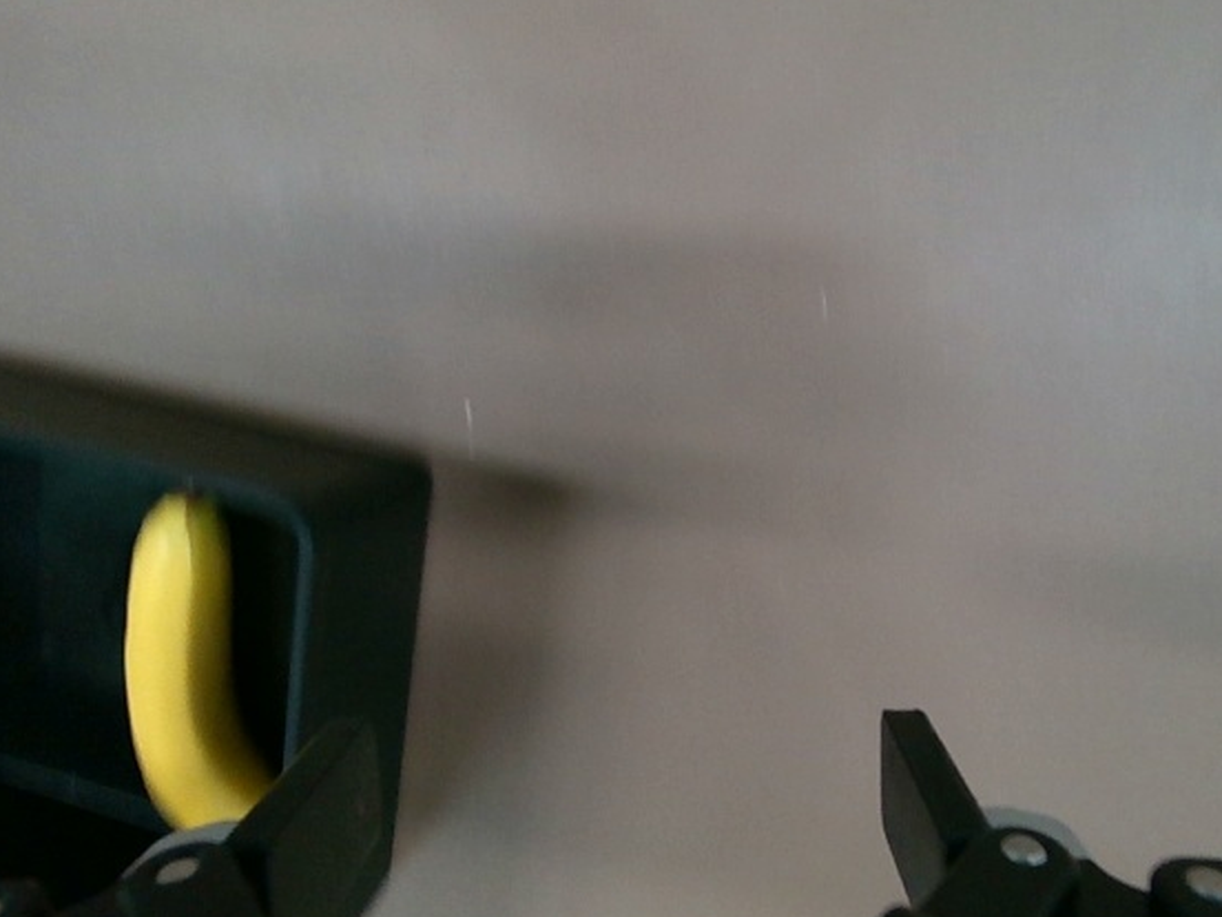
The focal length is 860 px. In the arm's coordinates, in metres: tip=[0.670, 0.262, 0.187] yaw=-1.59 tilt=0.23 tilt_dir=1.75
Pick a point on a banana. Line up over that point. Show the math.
Banana: pixel (171, 658)
Going straight down, the gripper lands at: (761, 493)
Error right in the image ≈ -0.246 m
Error up in the image ≈ -0.071 m
Image right, in the arm's axes = (cos(yaw), sin(yaw)) = (cos(-1.59), sin(-1.59)) = (-0.019, -1.000)
Image up, in the arm's axes = (-sin(yaw), cos(yaw)) = (1.000, -0.019)
Move = error right · image right + error up · image up = -0.246 · (-0.019, -1.000) + (-0.071) · (1.000, -0.019) = (-0.066, 0.247) m
Goal = tip + move = (0.670, 0.262) + (-0.066, 0.247) = (0.604, 0.509) m
Length of the move = √((-0.066)² + 0.247²) = 0.256 m
Lined up before the move (within 0.02 m)? 0.256 ≥ 0.02, so no
